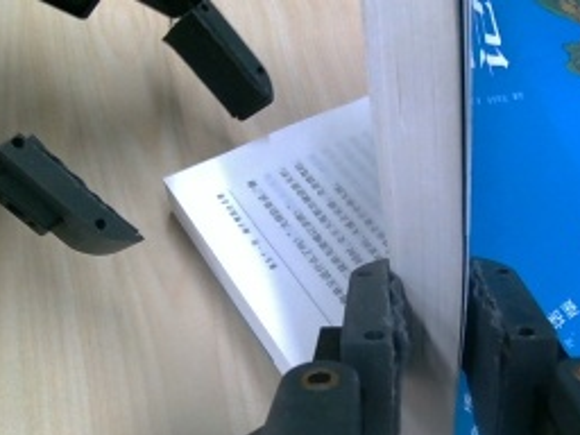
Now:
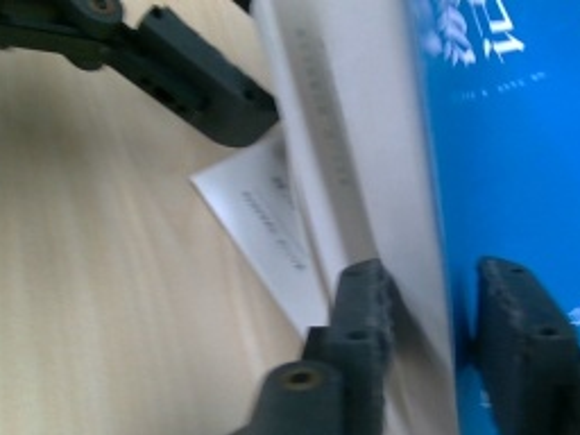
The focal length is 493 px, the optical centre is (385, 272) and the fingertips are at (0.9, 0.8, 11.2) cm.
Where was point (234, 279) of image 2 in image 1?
[203, 295]
